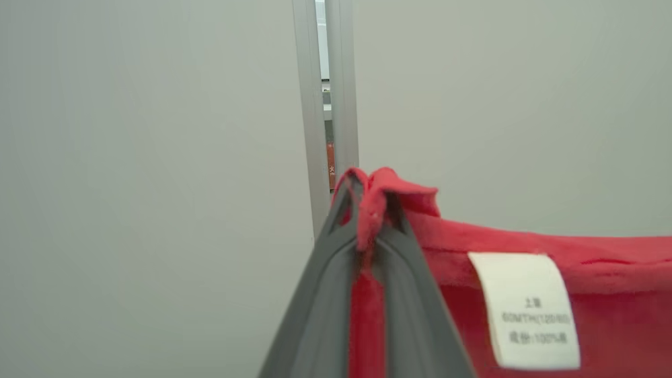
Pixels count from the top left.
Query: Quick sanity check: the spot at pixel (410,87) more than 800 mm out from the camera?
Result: No.
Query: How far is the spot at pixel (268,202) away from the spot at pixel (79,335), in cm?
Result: 30.7 cm.
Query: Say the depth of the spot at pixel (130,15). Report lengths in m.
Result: 0.397 m.
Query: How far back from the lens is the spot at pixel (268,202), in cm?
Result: 49.4 cm.
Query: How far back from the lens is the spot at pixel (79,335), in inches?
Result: 18.1 in.
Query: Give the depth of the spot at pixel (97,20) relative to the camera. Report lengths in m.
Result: 0.389 m.
